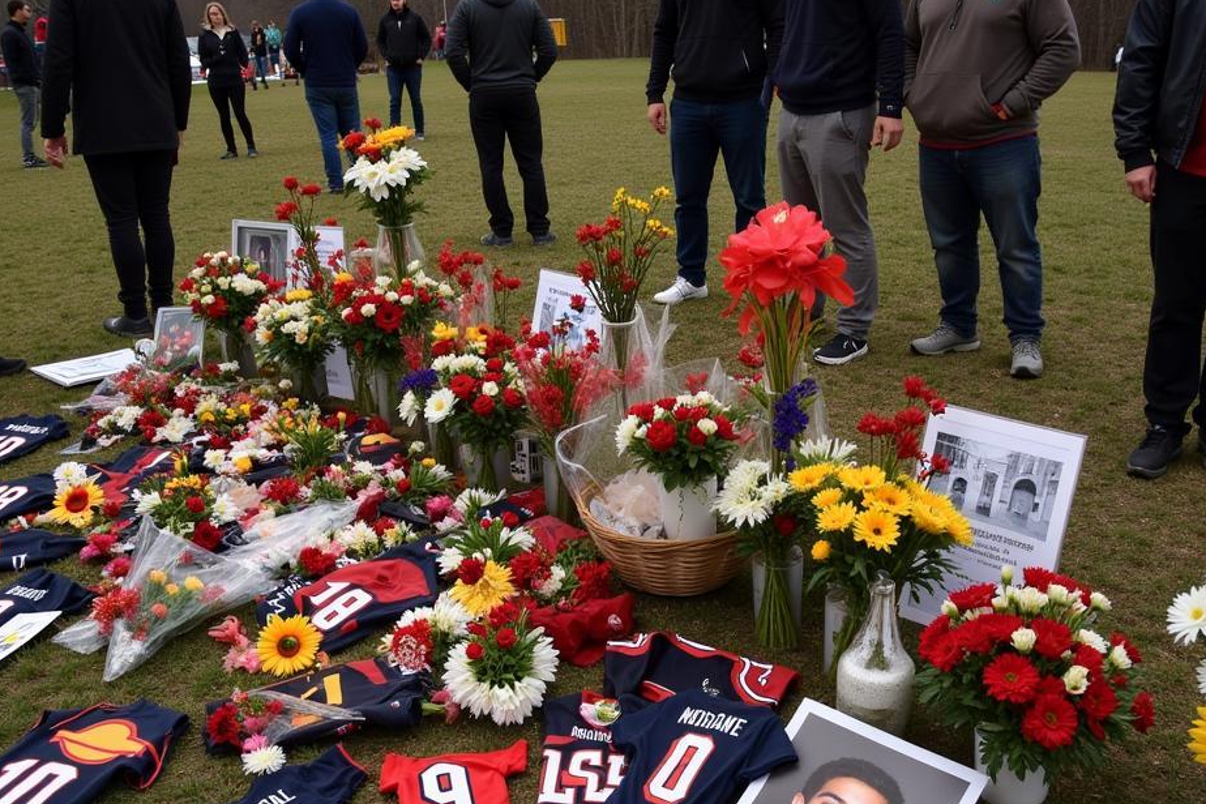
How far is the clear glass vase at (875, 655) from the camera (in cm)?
246.3
